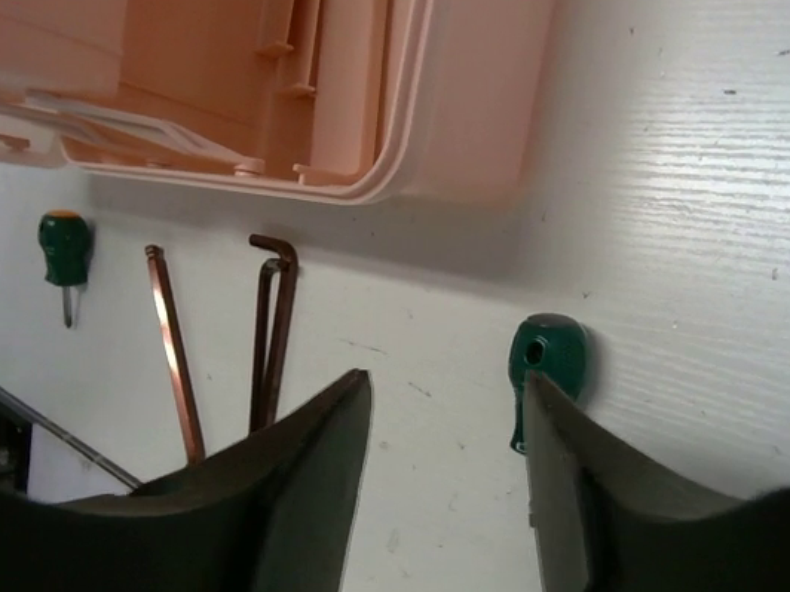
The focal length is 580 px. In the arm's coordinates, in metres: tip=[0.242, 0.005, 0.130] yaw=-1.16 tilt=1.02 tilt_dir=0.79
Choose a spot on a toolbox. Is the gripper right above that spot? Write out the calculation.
Toolbox: pixel (330, 79)
Going straight down, the gripper lands at: (585, 366)
Offset right in the picture ~ -0.147 m
Offset up in the picture ~ 0.151 m
Picture right, in the arm's axes = (cos(yaw), sin(yaw)) = (cos(-1.16), sin(-1.16)) = (0.399, -0.917)
Picture up, in the arm's axes = (-sin(yaw), cos(yaw)) = (0.917, 0.399)
Move = offset right * picture right + offset up * picture up = -0.147 * (0.399, -0.917) + 0.151 * (0.917, 0.399) = (0.080, 0.195) m
New position = tip + move = (0.242, 0.005) + (0.080, 0.195) = (0.322, 0.200) m
Length of the move = sqrt(0.080**2 + 0.195**2) = 0.211 m
Lined up (within 0.02 m)? 0.211 >= 0.02, so no
